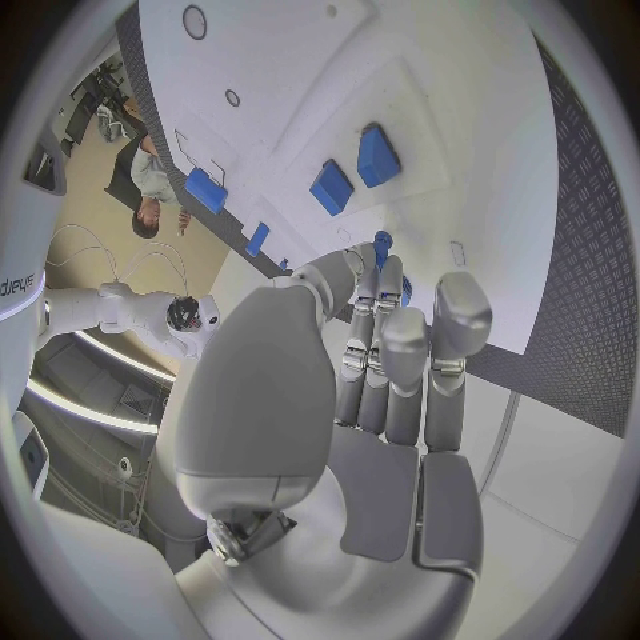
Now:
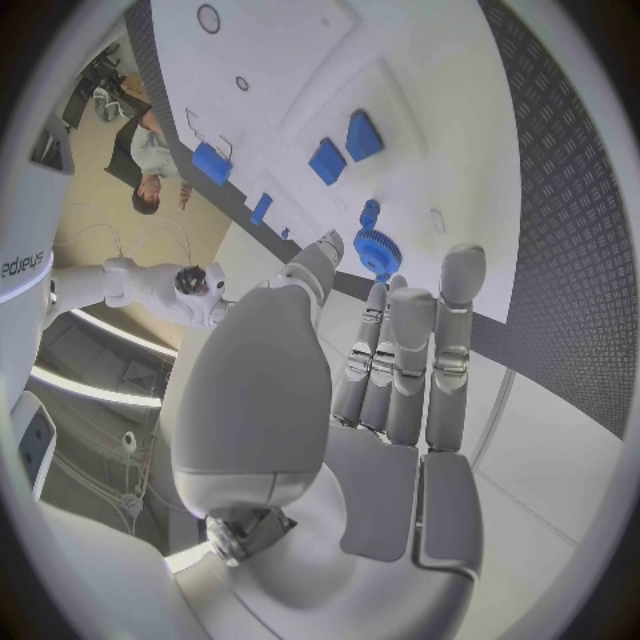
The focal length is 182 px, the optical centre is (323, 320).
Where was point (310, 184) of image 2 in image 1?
[310, 213]
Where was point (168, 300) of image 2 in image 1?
[161, 334]
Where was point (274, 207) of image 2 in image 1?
[271, 237]
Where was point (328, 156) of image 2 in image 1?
[333, 181]
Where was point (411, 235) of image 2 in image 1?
[425, 268]
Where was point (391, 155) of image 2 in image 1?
[408, 179]
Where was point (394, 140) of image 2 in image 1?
[413, 161]
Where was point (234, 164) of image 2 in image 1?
[228, 191]
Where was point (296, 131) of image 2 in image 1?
[295, 152]
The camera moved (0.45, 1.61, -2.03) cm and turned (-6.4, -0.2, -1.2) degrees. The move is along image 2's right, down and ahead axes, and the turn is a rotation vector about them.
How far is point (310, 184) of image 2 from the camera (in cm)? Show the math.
Match in image 1: (310, 213)
Lens distortion: too large to triangulate
Depth ≈ 17.8 cm
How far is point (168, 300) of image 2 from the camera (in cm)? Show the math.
Match in image 1: (161, 334)
Lens distortion: too large to triangulate
Depth ≈ 28.6 cm
